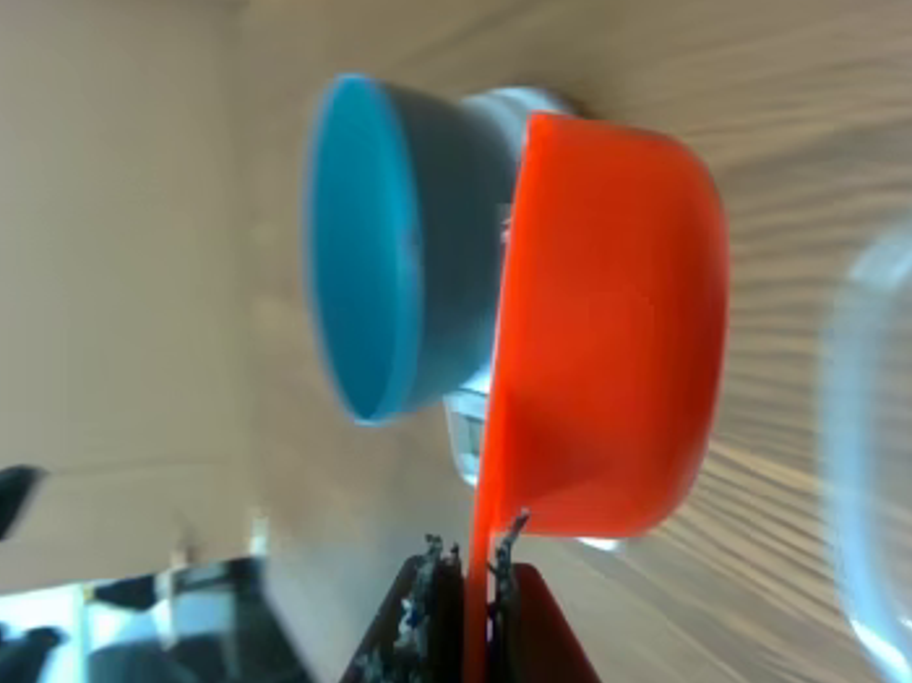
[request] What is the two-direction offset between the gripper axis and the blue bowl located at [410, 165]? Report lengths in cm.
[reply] left by 3.5cm, then down by 2.3cm
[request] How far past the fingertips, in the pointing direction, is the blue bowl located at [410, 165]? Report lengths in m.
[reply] 0.258m
